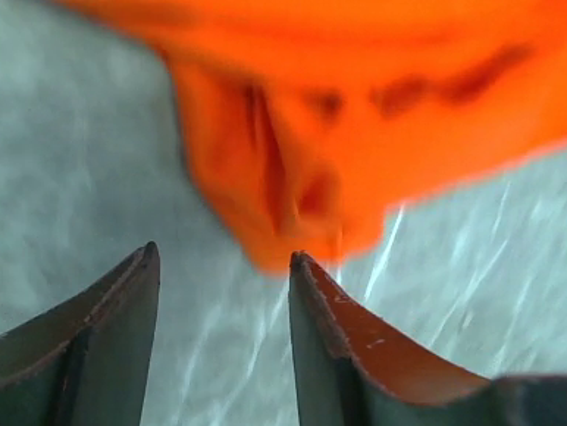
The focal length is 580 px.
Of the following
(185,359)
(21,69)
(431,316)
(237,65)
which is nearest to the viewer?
(21,69)

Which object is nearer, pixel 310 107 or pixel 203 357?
pixel 310 107

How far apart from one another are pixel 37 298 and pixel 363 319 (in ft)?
0.423

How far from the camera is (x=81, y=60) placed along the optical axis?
0.178 metres

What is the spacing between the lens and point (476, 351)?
34.1cm

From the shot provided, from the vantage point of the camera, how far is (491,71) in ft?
0.765

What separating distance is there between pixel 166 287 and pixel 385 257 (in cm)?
11.3

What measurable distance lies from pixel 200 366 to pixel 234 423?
36 mm

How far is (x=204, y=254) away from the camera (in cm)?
22.0

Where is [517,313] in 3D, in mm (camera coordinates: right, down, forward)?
(141, 60, 357)

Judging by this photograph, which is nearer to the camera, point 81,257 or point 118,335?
point 118,335

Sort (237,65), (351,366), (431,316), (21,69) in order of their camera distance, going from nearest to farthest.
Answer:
(351,366), (21,69), (237,65), (431,316)

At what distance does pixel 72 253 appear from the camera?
0.190 metres

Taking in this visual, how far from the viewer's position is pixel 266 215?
0.210 metres

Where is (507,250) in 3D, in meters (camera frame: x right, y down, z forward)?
(0.127, 0.021, 0.336)

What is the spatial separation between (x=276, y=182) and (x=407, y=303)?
123mm

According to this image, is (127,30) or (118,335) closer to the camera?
(118,335)

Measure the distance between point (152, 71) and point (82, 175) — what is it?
0.139 ft

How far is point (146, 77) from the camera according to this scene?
19.1 centimetres

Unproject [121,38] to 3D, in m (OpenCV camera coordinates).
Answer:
(-0.053, -0.057, 0.183)

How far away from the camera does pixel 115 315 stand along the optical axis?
0.098m

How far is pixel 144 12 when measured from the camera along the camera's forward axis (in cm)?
17.2

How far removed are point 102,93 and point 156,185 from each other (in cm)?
3.8
